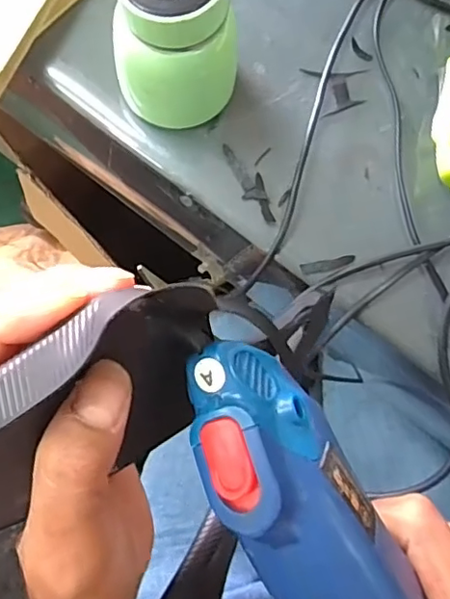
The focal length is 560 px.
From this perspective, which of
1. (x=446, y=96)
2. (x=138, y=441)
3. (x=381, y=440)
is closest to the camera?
(x=138, y=441)

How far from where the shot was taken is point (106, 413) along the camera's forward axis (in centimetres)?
16.0

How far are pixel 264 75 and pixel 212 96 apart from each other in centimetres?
6.2

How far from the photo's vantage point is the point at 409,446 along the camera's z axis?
51.2 cm

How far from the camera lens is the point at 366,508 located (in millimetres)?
190

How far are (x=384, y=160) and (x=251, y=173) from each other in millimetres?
96

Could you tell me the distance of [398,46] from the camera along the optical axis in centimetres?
40.2

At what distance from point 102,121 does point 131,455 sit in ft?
0.895

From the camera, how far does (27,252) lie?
3.235 ft

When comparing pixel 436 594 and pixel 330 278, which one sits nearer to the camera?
pixel 436 594

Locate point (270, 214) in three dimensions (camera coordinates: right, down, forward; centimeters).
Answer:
(3.0, -6.1, 37.8)

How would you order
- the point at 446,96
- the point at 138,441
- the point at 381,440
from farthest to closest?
the point at 381,440 → the point at 446,96 → the point at 138,441

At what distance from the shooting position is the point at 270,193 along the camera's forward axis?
0.382m

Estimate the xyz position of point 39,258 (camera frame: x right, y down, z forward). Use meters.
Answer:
(-0.337, -0.082, 1.004)

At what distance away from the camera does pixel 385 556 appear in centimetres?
19.4

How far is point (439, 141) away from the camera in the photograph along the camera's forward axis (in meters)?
0.377

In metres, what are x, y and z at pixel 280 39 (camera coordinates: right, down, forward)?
(0.042, -0.199, 0.398)

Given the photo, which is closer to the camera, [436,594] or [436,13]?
[436,594]

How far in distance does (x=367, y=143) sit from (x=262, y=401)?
273mm

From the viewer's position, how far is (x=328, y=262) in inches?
14.96

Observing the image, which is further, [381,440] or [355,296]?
[381,440]

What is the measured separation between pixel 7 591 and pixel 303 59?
366 millimetres

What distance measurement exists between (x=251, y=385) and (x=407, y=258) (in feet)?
0.781
